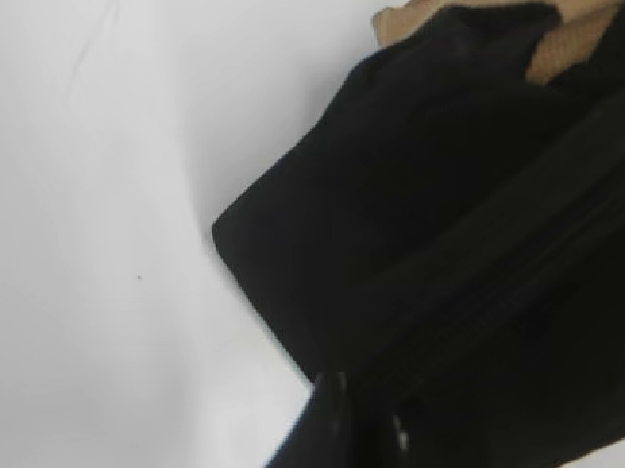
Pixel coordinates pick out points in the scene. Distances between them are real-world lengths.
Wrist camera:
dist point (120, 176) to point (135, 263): 4.3 cm
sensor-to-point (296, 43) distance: 35.6 cm
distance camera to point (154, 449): 28.6 cm
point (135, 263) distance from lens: 30.7 cm
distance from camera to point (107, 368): 29.1 cm
